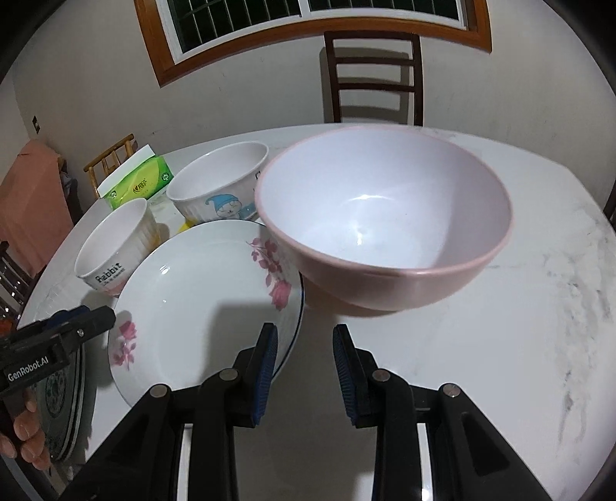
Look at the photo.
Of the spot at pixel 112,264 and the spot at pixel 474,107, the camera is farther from the spot at pixel 474,107.
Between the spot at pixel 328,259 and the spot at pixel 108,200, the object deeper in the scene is the spot at pixel 108,200.
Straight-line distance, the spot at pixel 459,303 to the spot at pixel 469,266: 94 mm.
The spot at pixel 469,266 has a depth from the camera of 71 mm.
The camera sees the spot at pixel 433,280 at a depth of 77 mm.
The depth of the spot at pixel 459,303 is 144 mm.
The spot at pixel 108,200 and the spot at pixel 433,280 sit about 472 mm from each other.
